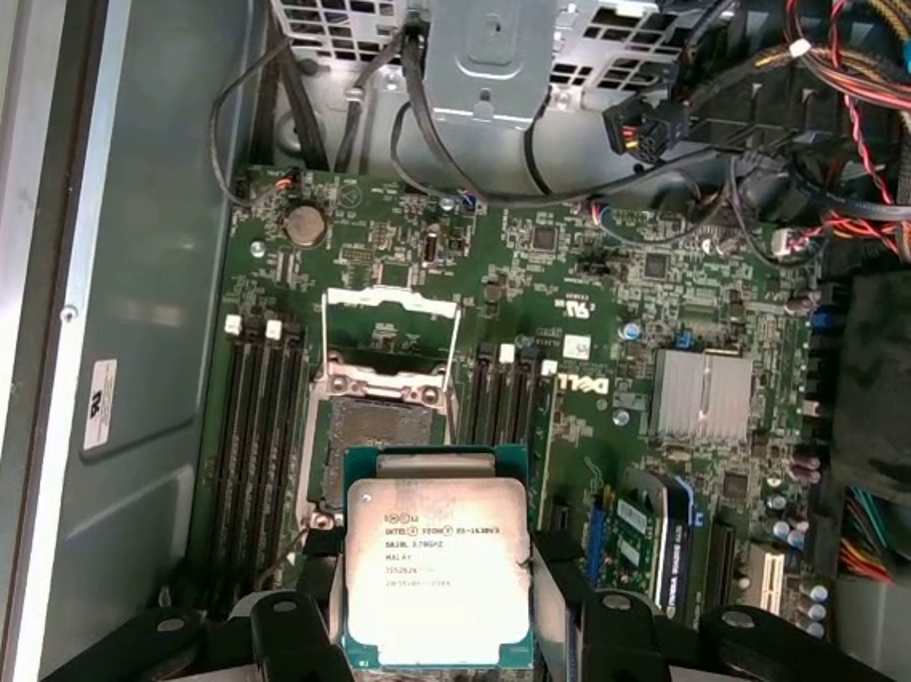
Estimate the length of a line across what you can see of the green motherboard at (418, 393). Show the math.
True size ≈ 30.2 cm
Endpoints: (210, 384), (801, 412)
Size in pixels = √((801 − 210)² + (412 − 384)²) = 592 px
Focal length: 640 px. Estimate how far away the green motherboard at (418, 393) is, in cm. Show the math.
Depth = focal length × true size / size in pixels = 640 × 30.2 / 592 = 32.6 cm
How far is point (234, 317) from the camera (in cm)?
32.5
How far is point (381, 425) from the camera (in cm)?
32.1
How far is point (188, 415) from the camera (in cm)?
30.6
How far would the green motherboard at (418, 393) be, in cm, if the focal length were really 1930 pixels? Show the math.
Depth = focal length × true size / size in pixels = 1930 × 30.2 / 592 = 98.5 cm
